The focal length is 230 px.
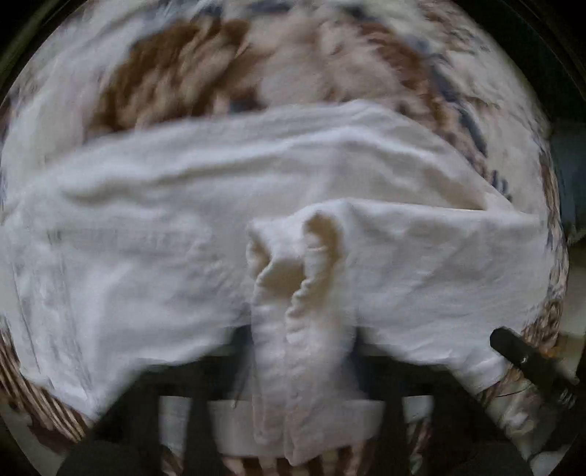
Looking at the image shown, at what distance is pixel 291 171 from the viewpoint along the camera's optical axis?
0.389 ft

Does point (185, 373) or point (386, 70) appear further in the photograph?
point (386, 70)

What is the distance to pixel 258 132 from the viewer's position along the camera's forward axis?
0.126 m

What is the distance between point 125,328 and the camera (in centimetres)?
9.0

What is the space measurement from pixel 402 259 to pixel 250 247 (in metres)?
0.072

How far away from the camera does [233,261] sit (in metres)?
0.112

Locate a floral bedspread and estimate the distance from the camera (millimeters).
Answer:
(176, 84), 130 millimeters

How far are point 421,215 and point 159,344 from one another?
14.3 cm

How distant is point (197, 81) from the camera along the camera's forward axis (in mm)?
134

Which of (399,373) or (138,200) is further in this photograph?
(138,200)

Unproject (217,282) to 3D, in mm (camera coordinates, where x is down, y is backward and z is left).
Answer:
(17, -109, 39)

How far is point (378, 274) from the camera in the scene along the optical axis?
96 millimetres

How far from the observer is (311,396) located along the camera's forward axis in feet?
0.279

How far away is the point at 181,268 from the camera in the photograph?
10.8 centimetres

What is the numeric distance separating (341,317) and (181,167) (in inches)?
4.70

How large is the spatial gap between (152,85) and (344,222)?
19.2cm

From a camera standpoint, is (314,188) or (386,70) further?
(386,70)

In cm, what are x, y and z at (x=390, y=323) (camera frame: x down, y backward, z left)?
(3.2, -8.6, -4.1)

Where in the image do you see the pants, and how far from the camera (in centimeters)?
(304,329), 9.6 centimeters
